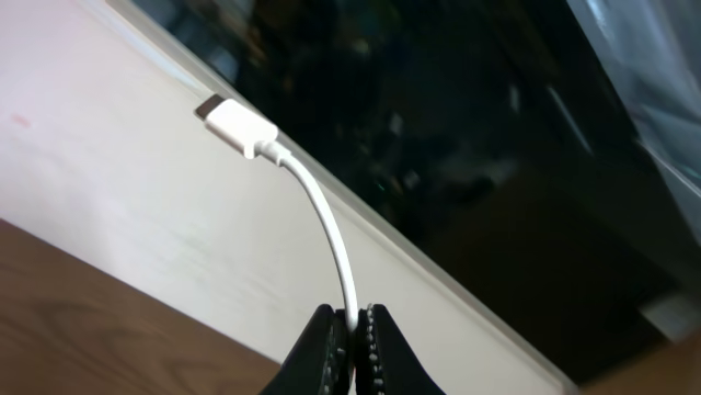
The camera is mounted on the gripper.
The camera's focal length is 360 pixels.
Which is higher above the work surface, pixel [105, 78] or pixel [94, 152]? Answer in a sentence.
Pixel [105, 78] is higher.
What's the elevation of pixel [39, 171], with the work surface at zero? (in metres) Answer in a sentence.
Its height is 0.11 meters.
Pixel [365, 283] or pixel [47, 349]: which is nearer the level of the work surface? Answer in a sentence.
It's pixel [47, 349].
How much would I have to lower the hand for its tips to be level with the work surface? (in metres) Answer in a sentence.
The drop is 0.50 meters.
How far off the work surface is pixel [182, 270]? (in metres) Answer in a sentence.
Its height is 0.08 meters.
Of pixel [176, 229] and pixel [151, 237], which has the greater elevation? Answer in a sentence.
It's pixel [176, 229].
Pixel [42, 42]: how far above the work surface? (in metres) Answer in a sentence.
Its height is 0.27 meters.
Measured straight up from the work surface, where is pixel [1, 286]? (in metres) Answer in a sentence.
Its height is 0.00 meters.
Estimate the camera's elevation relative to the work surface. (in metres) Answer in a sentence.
The camera is at 0.55 meters.
